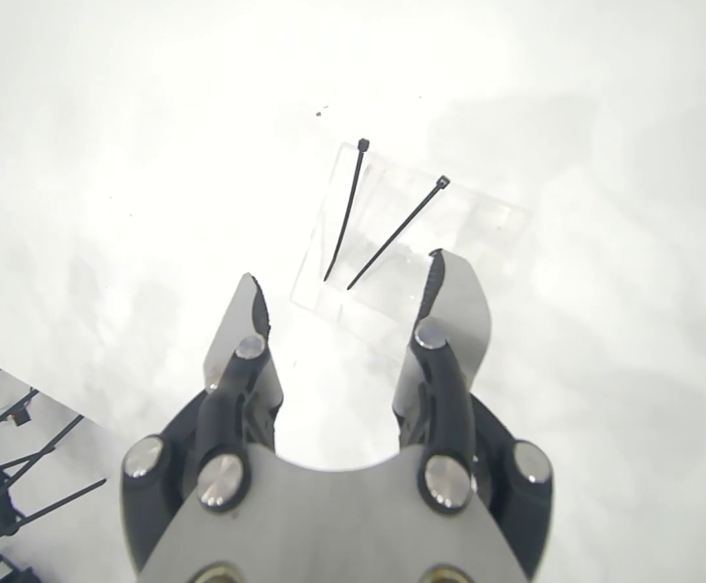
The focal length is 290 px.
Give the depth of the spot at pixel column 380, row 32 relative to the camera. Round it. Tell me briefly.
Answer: 0.15 meters or so.
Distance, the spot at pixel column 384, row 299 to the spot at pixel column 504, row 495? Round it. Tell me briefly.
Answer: 0.13 meters or so.
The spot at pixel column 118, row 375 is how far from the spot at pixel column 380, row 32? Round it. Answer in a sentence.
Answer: It's about 0.40 meters.
